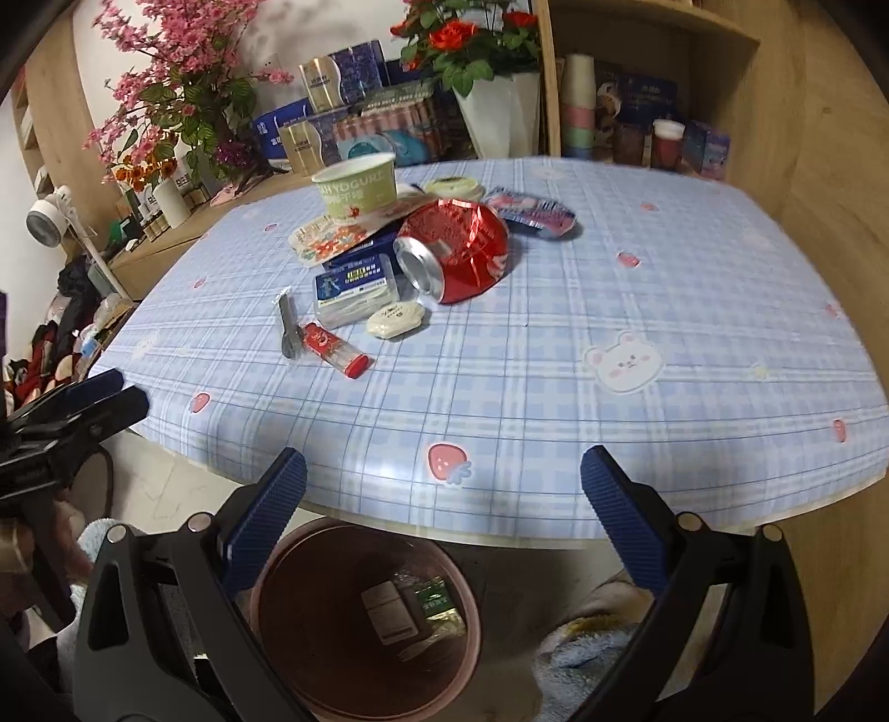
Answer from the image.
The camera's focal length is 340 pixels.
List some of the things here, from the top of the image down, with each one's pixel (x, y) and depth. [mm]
white flower pot: [501, 115], 504 mm
green yogurt cup: [351, 189], 281 mm
blue snack wrapper: [549, 218], 340 mm
crushed red can: [451, 251], 296 mm
clear plastic box: [351, 292], 296 mm
white oval packet: [396, 319], 283 mm

